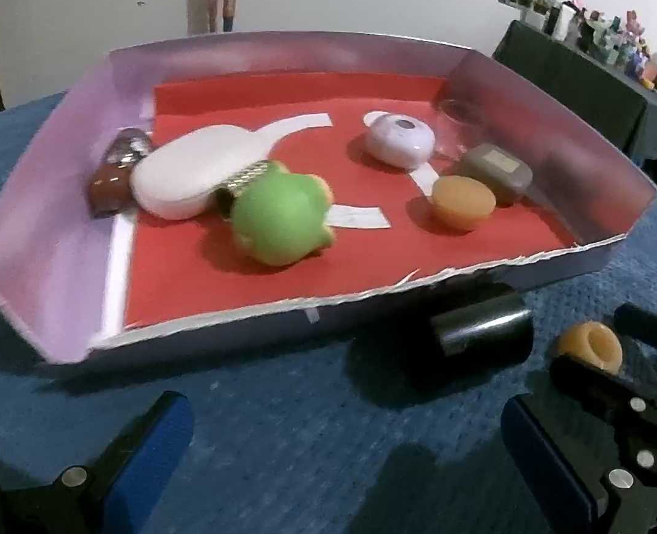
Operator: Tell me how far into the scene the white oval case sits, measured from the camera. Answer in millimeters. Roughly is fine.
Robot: 177 mm
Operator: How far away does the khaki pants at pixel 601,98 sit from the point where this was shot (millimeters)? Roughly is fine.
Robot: not in this picture
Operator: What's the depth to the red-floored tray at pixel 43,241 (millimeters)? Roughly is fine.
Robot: 122 mm
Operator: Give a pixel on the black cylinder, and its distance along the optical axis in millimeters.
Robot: 480,330, 121 mm
